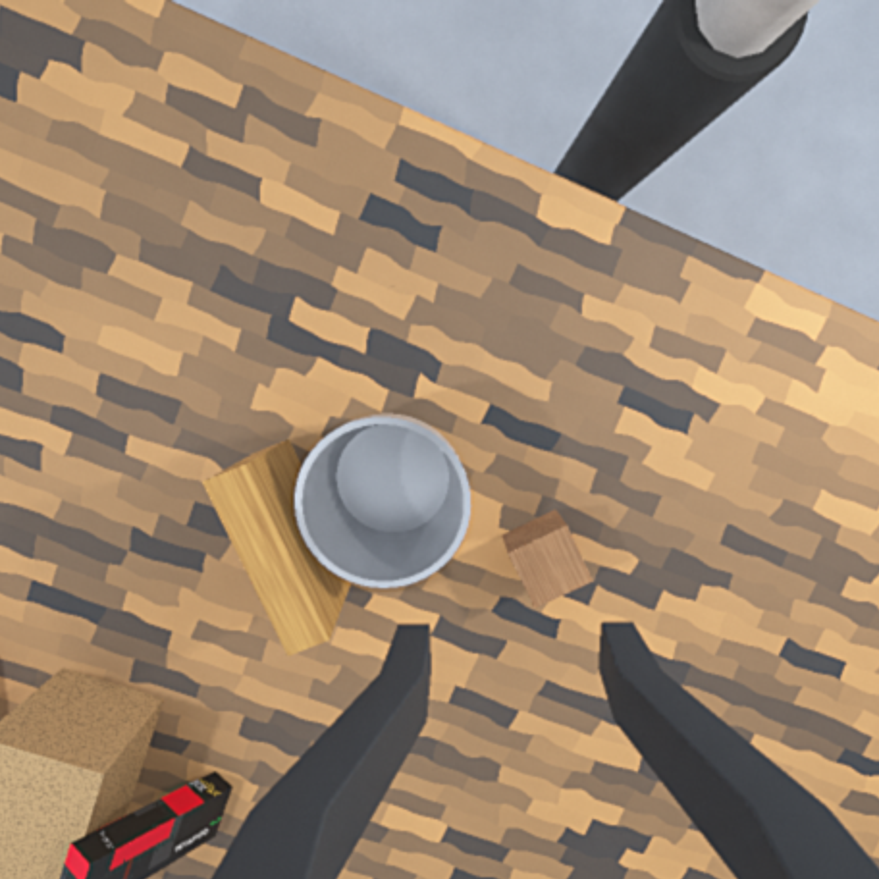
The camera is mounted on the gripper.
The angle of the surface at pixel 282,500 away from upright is 0°.
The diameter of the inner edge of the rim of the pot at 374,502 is 3.9 inches.
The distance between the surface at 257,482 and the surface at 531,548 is 7.4 inches.
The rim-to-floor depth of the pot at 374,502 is 3.2 inches.
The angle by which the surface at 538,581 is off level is 0°.
